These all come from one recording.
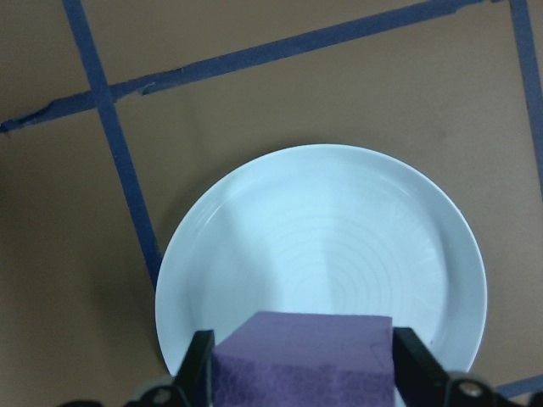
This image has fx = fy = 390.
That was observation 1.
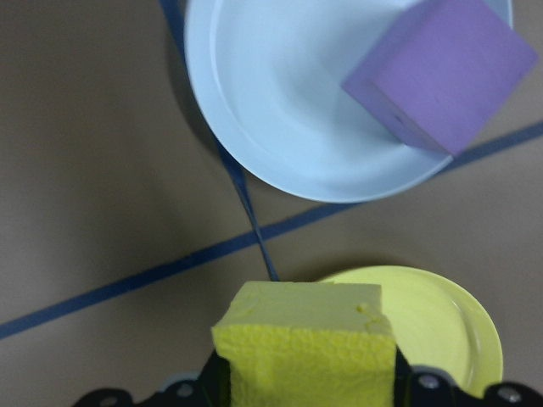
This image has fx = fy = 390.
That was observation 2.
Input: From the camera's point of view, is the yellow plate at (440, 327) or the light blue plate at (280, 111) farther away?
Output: the yellow plate
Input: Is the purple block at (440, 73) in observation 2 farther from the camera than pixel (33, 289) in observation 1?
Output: no
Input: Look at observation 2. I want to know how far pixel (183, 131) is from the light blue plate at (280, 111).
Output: 6.3 cm
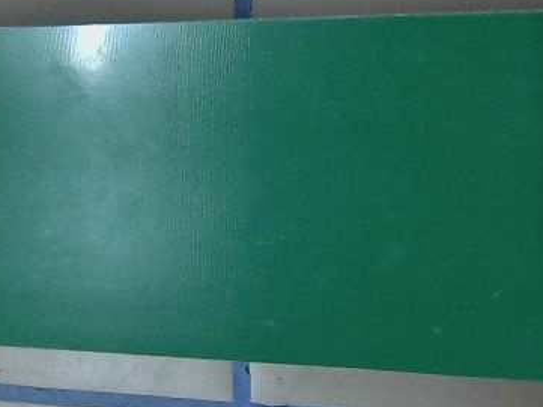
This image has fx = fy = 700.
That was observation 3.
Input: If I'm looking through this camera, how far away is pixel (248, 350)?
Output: 30.9 cm
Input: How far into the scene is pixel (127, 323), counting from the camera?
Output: 32.2 cm
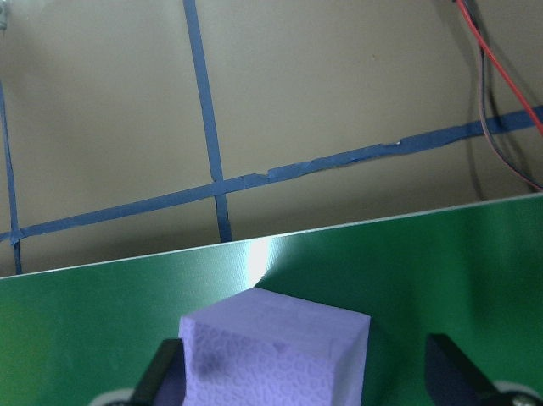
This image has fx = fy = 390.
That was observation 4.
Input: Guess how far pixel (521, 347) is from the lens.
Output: 15.5 cm
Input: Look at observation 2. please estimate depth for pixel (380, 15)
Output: 23.9 cm
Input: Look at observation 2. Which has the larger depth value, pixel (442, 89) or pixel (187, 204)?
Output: pixel (187, 204)
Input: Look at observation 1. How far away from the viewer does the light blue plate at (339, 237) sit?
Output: 23.7 cm
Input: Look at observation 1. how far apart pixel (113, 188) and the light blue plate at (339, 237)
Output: 13.8 cm
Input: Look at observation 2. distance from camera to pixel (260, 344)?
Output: 12.6 cm
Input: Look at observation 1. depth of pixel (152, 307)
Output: 24.3 cm
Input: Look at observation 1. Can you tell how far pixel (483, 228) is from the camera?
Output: 24.4 cm
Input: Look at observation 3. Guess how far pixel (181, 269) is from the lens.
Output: 31.6 cm
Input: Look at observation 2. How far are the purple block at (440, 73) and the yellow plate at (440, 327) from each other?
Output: 19.0 cm
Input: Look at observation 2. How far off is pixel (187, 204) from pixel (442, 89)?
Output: 16.6 cm
